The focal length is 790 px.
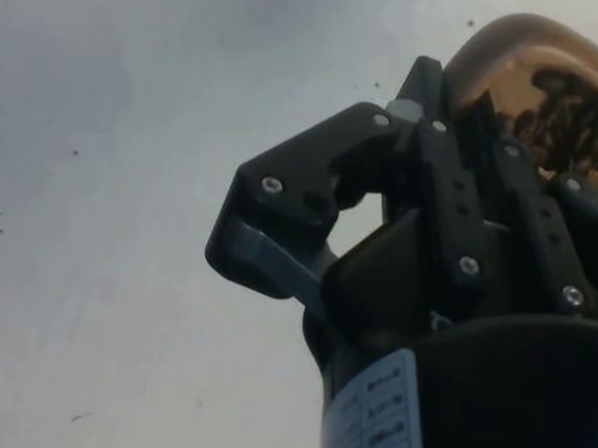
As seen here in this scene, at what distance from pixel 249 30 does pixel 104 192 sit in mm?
123

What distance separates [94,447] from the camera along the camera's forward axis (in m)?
0.582

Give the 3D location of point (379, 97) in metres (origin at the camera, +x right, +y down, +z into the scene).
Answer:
(0.043, -0.068, 0.423)

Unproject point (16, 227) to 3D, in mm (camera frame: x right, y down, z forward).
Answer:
(-155, 2, 447)

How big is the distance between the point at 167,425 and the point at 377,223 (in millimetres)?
224

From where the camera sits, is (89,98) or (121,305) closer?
(89,98)

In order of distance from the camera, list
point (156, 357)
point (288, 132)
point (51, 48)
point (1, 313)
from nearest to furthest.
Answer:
point (51, 48) → point (288, 132) → point (1, 313) → point (156, 357)

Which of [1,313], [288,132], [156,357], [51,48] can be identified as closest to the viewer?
[51,48]

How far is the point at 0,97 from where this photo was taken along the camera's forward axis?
396mm

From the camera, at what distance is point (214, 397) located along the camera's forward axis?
1.854 feet

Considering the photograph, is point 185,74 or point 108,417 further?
point 108,417

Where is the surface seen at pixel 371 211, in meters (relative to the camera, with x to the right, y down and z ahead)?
(0.044, -0.007, 0.475)

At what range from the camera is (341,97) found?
0.420 meters

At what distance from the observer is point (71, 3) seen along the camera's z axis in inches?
14.58

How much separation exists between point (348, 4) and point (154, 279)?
0.205 meters

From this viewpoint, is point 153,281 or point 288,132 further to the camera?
point 153,281

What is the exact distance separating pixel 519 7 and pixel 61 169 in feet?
0.829

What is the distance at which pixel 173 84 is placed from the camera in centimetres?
40.3

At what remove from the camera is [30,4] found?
14.50 inches

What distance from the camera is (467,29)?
405mm

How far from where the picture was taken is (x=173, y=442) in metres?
0.592

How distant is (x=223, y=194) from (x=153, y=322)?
4.32 inches

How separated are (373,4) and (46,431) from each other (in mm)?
371
